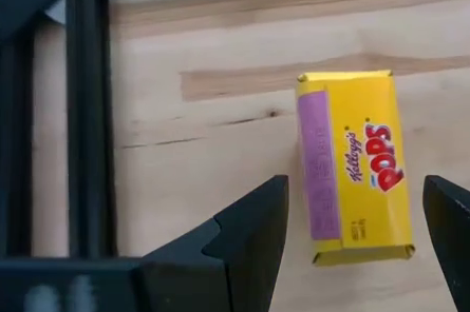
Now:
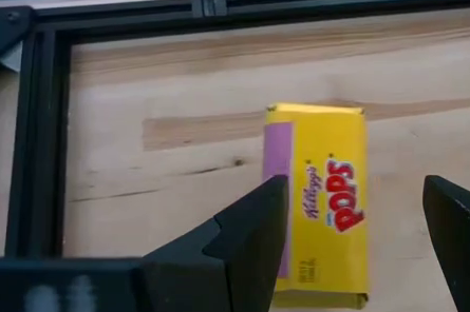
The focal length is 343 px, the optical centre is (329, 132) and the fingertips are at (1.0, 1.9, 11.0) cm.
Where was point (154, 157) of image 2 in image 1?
[193, 108]
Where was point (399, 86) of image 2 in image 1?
[432, 41]
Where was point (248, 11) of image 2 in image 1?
out of view
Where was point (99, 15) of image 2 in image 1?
out of view
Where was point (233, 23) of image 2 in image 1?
out of view
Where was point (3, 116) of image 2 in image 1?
[54, 66]
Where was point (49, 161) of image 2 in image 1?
[98, 110]
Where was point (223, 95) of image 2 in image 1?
[257, 48]
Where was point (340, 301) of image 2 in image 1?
[390, 254]
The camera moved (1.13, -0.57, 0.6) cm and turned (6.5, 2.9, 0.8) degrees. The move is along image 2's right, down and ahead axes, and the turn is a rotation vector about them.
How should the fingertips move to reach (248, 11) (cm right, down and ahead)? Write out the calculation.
Match in image 1: out of view, so can't triangulate
Estimated depth ≈ 27.5 cm
Right of the camera = (x − centre x) × depth ÷ focal length = (248 − 329) × 27.5 ÷ 343 = -6.5 cm
Down from the camera = (y − centre y) × depth ÷ focal length = (11 − 132) × 27.5 ÷ 343 = -9.7 cm
Offset = (right, down, depth) − fingertips = (-6.5, -9.7, 27.5) − (1.0, 1.9, 11.0) = (-7.5, -11.6, 16.5) cm
Is that point where the fingertips would close? no
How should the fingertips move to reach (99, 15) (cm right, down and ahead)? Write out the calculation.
Match in image 1: out of view, so can't triangulate
Estimated depth ≈ 25.8 cm
Right of the camera ≈ -17.5 cm
Down from the camera ≈ -9.0 cm
Offset = (right, down, depth) − fingertips = (-17.5, -9.0, 25.8) − (1.0, 1.9, 11.0) = (-18.5, -10.9, 14.8) cm
Is that point where the fingertips would close? no
